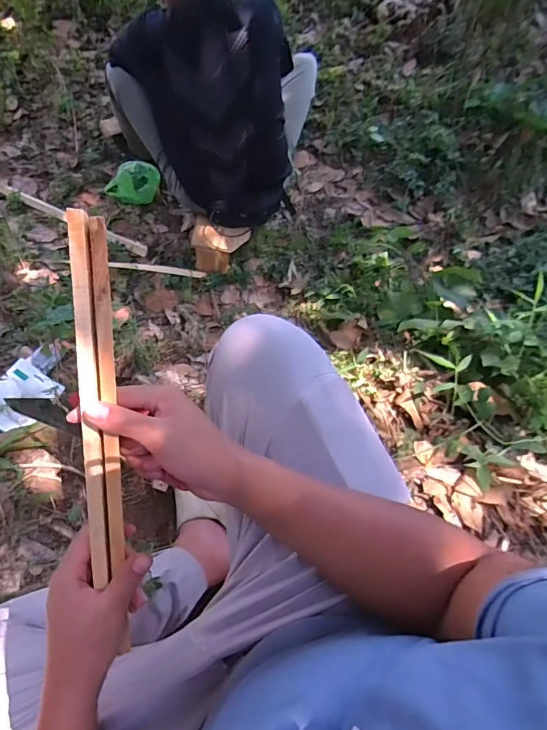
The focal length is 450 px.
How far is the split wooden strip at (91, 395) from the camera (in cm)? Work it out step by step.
Endpoints: (85, 212), (111, 581)
Actual size ≈ 30.9 cm
Size in the image = √((111 − 85)² + (581 − 212)²) = 370 px
Distance from the camera = focal length × actual size / size in the image = 450 × 30.9 / 370 = 37.6 cm
